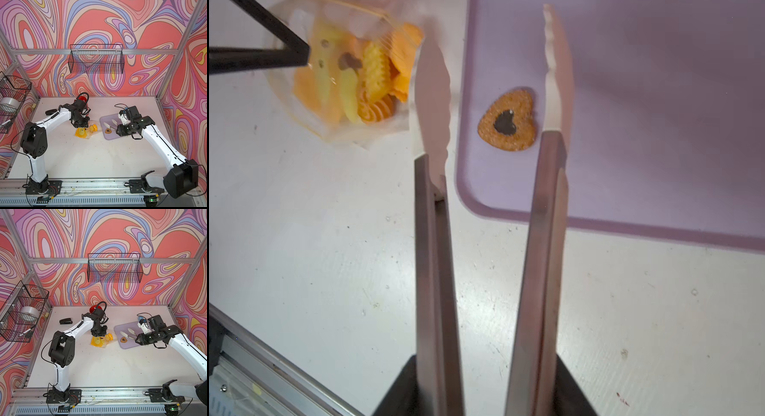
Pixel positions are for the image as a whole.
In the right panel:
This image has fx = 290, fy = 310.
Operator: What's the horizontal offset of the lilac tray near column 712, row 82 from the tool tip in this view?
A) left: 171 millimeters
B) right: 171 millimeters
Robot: B
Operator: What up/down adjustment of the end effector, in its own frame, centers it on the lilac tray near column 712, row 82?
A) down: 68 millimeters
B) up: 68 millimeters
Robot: B
